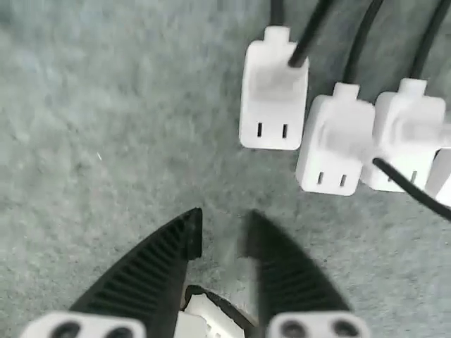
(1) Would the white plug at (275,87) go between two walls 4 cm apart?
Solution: yes
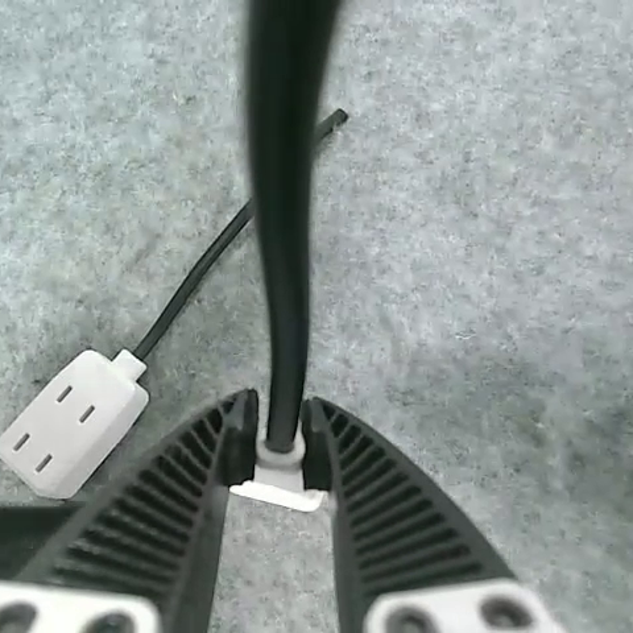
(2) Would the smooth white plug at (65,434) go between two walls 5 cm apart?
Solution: yes
